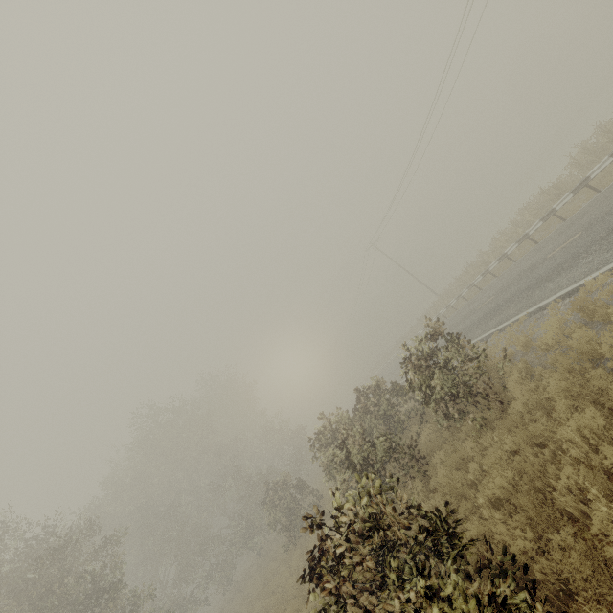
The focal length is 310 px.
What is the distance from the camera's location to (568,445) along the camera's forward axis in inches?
212

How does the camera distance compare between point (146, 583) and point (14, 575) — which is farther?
point (146, 583)

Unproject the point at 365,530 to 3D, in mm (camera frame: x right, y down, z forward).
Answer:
(763, 2899, 3973)

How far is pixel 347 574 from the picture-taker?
448cm

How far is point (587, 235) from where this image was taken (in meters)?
10.7

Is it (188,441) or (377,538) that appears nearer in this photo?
(377,538)

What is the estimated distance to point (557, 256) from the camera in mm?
11992

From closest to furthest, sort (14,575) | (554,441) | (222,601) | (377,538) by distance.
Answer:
(377,538)
(554,441)
(14,575)
(222,601)

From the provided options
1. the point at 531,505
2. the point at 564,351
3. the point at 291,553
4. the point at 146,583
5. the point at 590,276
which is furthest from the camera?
the point at 146,583

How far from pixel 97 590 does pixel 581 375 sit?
1817 cm

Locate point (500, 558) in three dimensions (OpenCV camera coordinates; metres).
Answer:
(2.47, 3.21, 3.90)

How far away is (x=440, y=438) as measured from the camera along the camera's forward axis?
10.5m

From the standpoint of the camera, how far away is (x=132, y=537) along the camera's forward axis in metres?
25.2

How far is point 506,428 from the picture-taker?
265 inches

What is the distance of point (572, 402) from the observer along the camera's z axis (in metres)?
5.52

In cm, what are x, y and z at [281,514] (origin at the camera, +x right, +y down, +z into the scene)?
(-152, 1246, 1833)

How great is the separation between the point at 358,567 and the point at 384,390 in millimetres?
10323

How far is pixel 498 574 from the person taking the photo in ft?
12.7

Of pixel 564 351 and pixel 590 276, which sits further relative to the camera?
pixel 590 276

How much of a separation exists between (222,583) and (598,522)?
101 feet

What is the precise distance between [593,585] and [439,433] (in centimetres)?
706
